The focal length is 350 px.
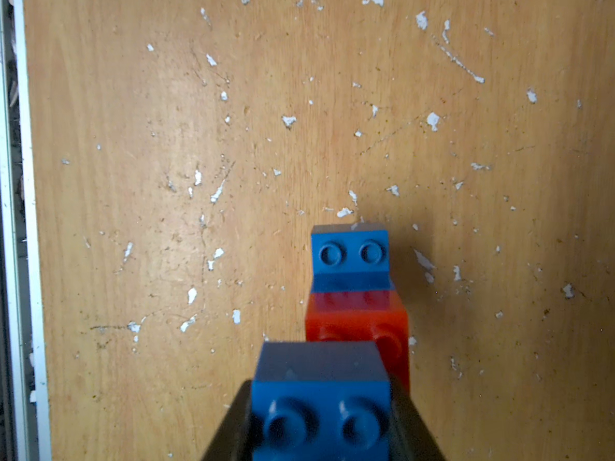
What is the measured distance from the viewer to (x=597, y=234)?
189 millimetres

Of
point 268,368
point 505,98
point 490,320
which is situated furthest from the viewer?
point 490,320

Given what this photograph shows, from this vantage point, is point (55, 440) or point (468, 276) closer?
point (468, 276)

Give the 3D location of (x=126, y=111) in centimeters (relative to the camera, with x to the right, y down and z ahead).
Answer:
(-10.4, -6.4, 19.6)

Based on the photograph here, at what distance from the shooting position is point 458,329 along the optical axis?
205 mm

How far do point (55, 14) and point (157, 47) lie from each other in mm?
62

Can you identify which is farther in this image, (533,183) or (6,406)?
(6,406)

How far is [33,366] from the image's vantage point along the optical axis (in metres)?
0.260

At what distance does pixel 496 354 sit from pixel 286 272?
128mm

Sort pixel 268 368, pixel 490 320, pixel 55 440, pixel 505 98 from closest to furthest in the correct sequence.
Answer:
pixel 268 368 → pixel 505 98 → pixel 490 320 → pixel 55 440

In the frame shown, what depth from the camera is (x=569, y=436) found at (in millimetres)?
213

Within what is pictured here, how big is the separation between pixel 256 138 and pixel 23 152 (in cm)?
15.9

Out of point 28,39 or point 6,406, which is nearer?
point 28,39

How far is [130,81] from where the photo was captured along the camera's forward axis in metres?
0.192

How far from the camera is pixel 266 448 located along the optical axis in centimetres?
7.8

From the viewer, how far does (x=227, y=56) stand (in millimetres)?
186

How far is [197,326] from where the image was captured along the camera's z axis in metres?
0.218

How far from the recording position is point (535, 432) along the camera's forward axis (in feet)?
0.702

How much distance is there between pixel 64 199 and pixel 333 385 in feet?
0.674

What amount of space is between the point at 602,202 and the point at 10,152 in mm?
357

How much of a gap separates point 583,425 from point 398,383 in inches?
7.77

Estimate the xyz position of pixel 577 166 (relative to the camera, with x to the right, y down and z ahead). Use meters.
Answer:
(0.144, -0.032, 0.183)

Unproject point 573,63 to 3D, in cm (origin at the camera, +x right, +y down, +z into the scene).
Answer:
(13.8, -8.1, 17.4)
